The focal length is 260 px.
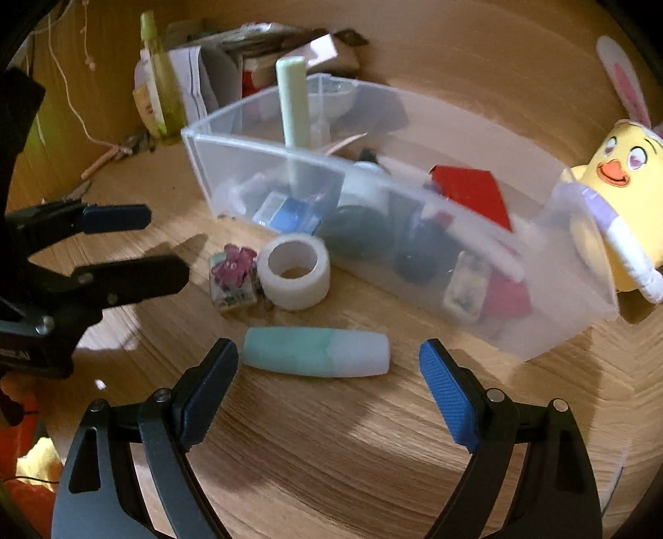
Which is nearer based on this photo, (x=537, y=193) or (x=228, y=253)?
(x=228, y=253)

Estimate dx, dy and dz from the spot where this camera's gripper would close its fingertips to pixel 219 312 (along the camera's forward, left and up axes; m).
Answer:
(0.011, 0.064, 0.015)

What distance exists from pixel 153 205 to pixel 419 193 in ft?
0.782

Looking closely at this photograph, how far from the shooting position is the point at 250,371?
0.122m

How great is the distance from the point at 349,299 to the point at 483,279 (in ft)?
0.247

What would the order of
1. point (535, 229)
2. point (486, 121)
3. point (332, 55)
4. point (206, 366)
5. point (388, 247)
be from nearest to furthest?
point (206, 366) → point (388, 247) → point (486, 121) → point (535, 229) → point (332, 55)

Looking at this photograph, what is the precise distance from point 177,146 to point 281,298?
301 mm

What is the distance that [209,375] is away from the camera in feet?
0.275

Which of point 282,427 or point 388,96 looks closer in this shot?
point 282,427

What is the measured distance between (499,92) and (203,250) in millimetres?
349

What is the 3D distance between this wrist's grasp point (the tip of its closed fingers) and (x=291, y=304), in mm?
30

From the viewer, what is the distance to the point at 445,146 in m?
0.194

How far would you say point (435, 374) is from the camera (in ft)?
0.307

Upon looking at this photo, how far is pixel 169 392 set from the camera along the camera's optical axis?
0.069 meters

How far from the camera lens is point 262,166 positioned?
119 mm

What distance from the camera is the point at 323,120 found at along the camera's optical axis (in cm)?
23.8

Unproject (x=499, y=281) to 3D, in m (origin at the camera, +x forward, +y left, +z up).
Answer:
(0.091, -0.074, -0.002)

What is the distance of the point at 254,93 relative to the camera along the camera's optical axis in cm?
24.8

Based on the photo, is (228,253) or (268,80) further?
(268,80)

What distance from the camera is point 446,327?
0.136 m

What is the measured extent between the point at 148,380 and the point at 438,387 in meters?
0.152

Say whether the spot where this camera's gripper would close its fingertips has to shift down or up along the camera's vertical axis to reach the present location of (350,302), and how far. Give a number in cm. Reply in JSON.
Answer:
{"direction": "up", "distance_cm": 2.1}

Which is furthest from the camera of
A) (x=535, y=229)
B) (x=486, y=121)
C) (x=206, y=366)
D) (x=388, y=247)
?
(x=535, y=229)

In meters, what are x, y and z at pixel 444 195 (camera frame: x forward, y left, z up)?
(0.169, -0.087, 0.060)

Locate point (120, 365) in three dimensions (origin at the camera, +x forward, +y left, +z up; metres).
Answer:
(0.116, 0.132, -0.057)

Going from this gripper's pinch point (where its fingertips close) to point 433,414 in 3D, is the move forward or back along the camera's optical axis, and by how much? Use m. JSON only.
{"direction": "back", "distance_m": 0.021}

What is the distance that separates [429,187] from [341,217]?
0.320ft
